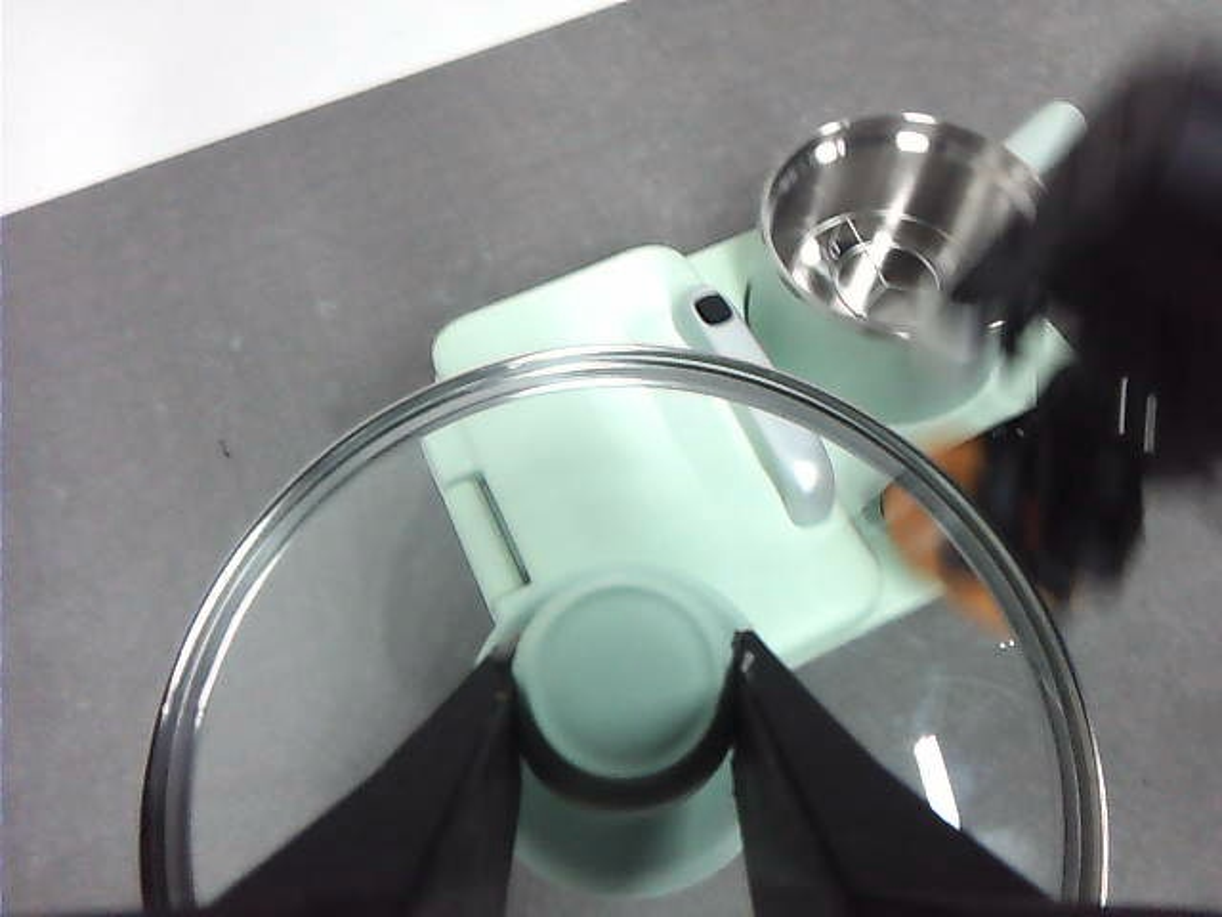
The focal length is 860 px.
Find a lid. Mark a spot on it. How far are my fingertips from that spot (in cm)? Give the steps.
Where the fingertips would meet: at (632, 667), depth ≈ 12.3 cm
Lid: at (575, 511), depth ≈ 44.4 cm
Forward = object depth - fingertip depth = 44.4 - 12.3 = 32.1 cm
Right of the fingertips ≈ -2.6 cm
Down from the fingertips ≈ -0.3 cm
Straight-line distance = √(forward² + right² + down²) = √(32.1² + (-2.6)² + (-0.3)²) = 32.2 cm
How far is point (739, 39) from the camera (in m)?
0.738
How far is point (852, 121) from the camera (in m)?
0.486
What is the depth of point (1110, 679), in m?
0.491
